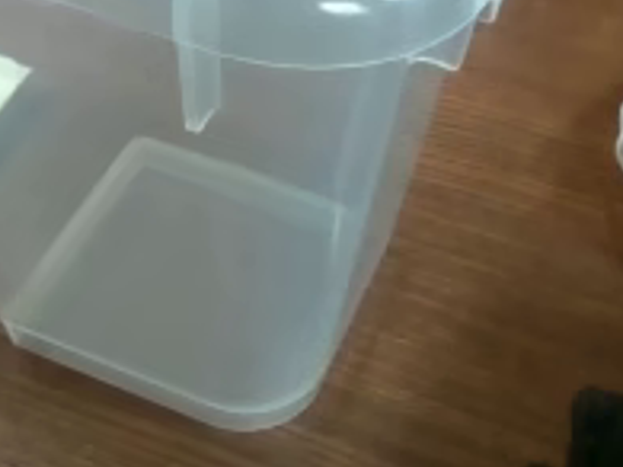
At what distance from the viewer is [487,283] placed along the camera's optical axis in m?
0.272

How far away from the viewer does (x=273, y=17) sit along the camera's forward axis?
0.127 meters

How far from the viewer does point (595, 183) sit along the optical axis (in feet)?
0.977

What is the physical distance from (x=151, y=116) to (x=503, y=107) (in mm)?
174

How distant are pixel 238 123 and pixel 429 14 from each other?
0.127 ft

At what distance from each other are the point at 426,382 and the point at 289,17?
14.2cm

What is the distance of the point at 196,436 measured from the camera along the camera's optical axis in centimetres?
23.7

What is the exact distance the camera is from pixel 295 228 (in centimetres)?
17.6

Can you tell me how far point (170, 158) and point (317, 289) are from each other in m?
0.040

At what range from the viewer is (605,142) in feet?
1.013

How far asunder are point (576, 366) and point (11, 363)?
138mm

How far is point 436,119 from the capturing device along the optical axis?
309 millimetres

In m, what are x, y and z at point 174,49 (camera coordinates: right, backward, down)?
(-0.020, -0.149, -0.026)

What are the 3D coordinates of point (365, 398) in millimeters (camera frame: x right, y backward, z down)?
(13, -247, 39)

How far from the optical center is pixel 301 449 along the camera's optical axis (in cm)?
23.8

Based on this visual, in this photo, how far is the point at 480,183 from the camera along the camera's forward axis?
295 millimetres

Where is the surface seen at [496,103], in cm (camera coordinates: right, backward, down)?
(5.6, -31.7, -3.9)

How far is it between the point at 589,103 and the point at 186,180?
18.1cm
